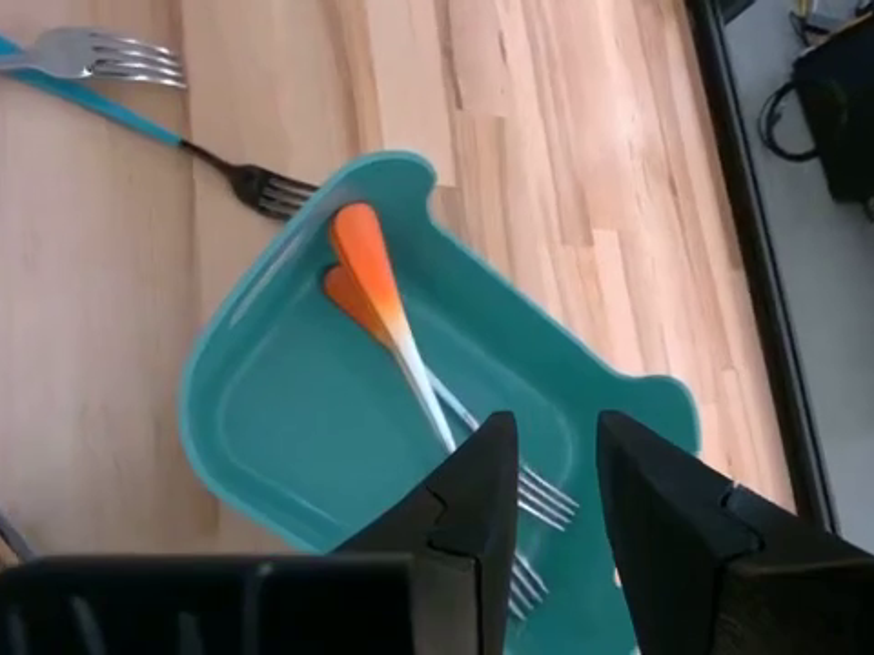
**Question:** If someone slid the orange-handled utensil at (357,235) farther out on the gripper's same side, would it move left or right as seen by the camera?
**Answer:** left

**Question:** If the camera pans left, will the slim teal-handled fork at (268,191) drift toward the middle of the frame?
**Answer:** yes

